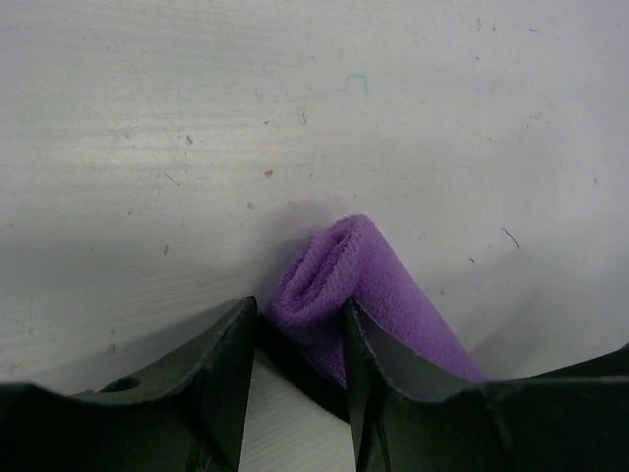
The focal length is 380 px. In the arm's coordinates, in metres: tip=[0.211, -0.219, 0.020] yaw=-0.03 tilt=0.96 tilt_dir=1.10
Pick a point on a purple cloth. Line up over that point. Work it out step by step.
Purple cloth: pixel (348, 261)
Spot straight below the gripper: (299, 302)
Error right in the picture ~ 0.008 m
Error up in the picture ~ 0.017 m
Picture right, in the arm's axes = (cos(yaw), sin(yaw)) = (cos(-0.03), sin(-0.03)) = (1.000, -0.030)
Picture up, in the arm's axes = (-sin(yaw), cos(yaw)) = (0.030, 1.000)
Move = error right * picture right + error up * picture up = 0.008 * (1.000, -0.030) + 0.017 * (0.030, 1.000) = (0.009, 0.017) m
Target = tip + move = (0.211, -0.219) + (0.009, 0.017) = (0.220, -0.202) m
Length of the move = sqrt(0.009**2 + 0.017**2) = 0.019 m
Lined up to begin with (within 0.02 m)? 0.019 < 0.02, so yes
